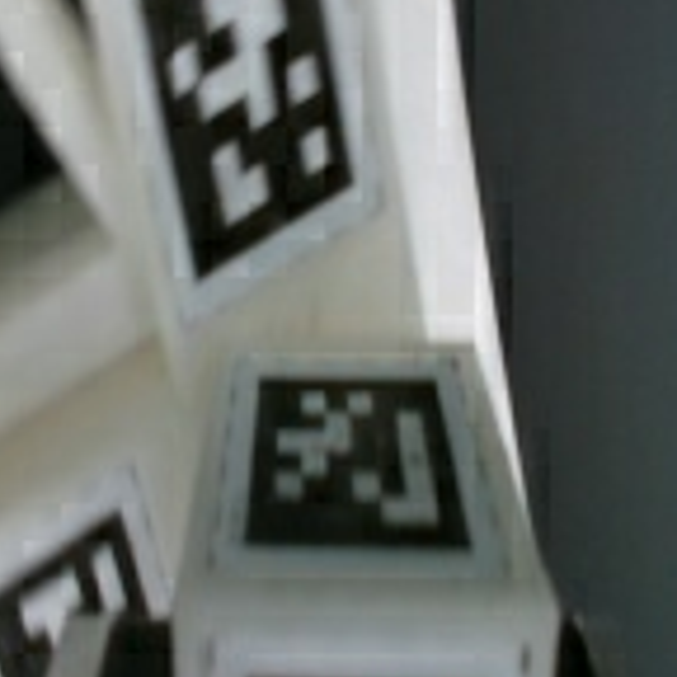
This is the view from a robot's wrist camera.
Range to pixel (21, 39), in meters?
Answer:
Close to 0.088 m.
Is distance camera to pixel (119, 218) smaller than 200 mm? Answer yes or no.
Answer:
Yes.
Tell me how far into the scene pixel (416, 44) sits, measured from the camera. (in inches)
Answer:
I'd estimate 6.1 in.
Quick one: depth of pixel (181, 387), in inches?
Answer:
3.6 in from the camera.
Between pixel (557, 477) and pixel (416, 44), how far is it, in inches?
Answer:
My estimate is 3.7 in.
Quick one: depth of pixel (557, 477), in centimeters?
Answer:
Roughly 21.5 cm.
